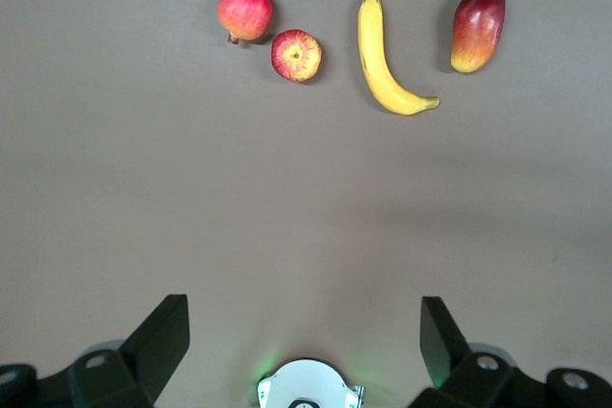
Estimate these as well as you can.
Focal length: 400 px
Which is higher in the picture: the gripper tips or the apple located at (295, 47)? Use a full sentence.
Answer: In the picture, the apple located at (295, 47) appears higher than the gripper tips.
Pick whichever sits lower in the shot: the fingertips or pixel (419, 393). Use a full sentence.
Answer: In the shot, pixel (419, 393) appears lower than the fingertips.
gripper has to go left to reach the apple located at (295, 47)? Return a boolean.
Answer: True
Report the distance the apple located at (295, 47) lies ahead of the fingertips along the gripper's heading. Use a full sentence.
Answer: Ignoring sideways offset, the apple located at (295, 47) is ahead of the fingertips along the approach axis by 0.402 m.
